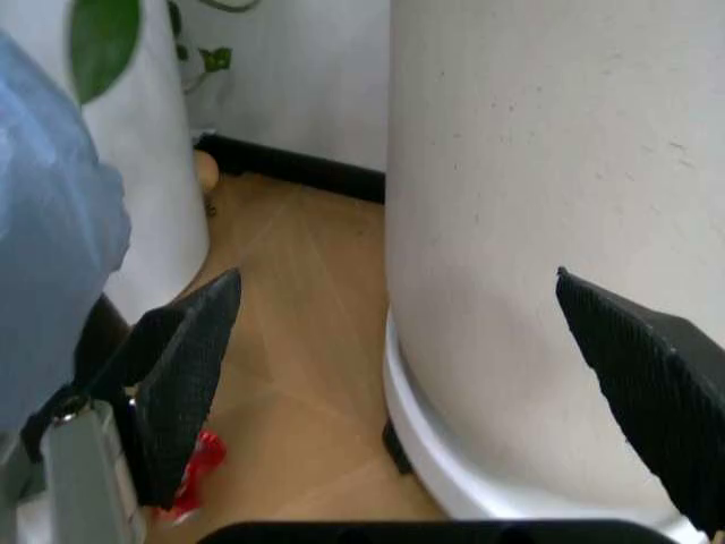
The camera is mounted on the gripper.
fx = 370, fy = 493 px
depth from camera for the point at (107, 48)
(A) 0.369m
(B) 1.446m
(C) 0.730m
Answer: (A) 0.369m
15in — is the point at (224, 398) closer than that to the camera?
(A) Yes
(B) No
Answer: (B) No
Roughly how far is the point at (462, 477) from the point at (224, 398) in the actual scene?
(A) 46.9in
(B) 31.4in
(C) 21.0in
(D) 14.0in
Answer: (D) 14.0in
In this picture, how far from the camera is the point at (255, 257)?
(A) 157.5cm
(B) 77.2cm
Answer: (B) 77.2cm
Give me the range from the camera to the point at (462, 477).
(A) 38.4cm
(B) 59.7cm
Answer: (A) 38.4cm
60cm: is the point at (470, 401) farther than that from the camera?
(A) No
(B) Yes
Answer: (A) No
